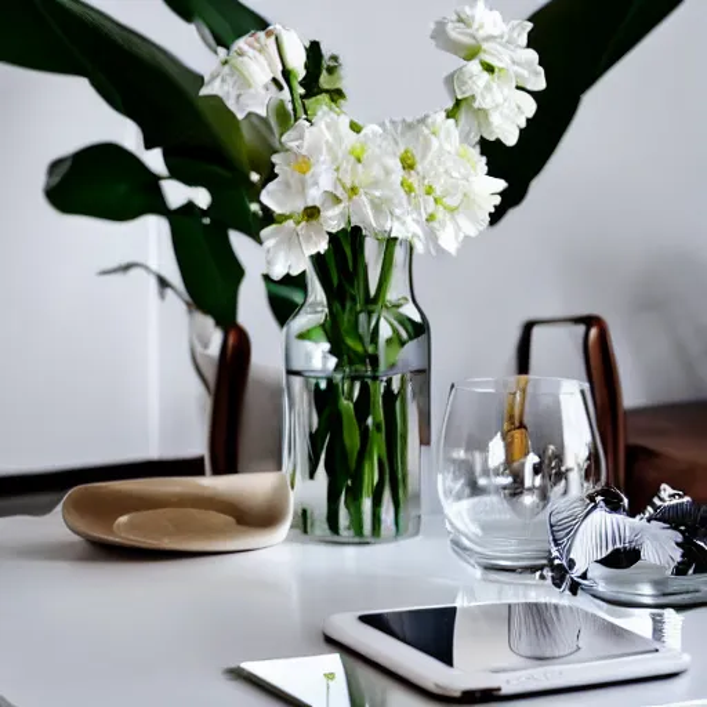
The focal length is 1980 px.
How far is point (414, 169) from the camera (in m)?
1.01
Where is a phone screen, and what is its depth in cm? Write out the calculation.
Location: (508, 635)
Endpoints: (359, 619), (655, 646)
Span in pixels = √((655 - 359)² + (646 - 619)²) = 297 px
Actual span ≈ 13.0 cm
Depth = focal length · actual span / span in pixels = 1980 · 13.0 / 297 = 86.7 cm
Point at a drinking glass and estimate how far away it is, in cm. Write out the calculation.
Location: (514, 464)
Endpoints: (477, 565), (546, 379)
Span in pixels = √((546 - 477)² + (565 - 379)²) = 198 px
Actual span ≈ 9.9 cm
Depth = focal length · actual span / span in pixels = 1980 · 9.9 / 198 = 99.0 cm
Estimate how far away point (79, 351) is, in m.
1.21
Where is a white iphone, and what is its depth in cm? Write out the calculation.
Location: (501, 649)
Endpoints: (325, 633), (686, 657)
Span in pixels = √((686 - 325)² + (657 - 633)²) = 362 px
Actual span ≈ 15.6 cm
Depth = focal length · actual span / span in pixels = 1980 · 15.6 / 362 = 85.3 cm
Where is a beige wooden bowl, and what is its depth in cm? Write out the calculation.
Location: (184, 512)
Endpoints: (62, 512), (292, 510)
Span in pixels = √((292 - 62)² + (512 - 510)²) = 230 px
Actual span ≈ 12.6 cm
Depth = focal length · actual span / span in pixels = 1980 · 12.6 / 230 = 108.5 cm
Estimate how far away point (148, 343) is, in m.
1.23
